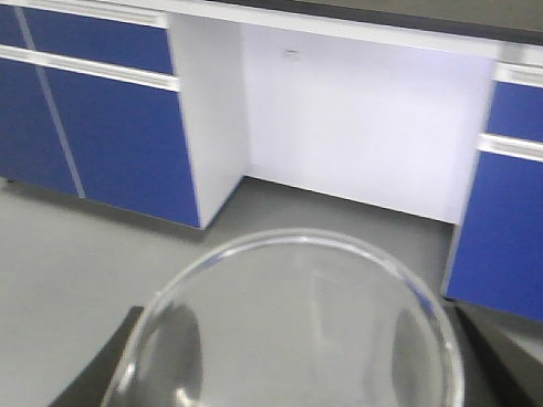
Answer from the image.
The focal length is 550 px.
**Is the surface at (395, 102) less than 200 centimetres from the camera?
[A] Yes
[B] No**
A

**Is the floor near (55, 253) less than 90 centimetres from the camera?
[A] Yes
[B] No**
B

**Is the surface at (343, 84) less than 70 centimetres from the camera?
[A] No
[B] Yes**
A

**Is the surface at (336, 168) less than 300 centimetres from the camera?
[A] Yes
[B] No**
A

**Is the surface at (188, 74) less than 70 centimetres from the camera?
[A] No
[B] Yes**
A

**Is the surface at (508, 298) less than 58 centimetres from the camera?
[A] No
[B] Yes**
A

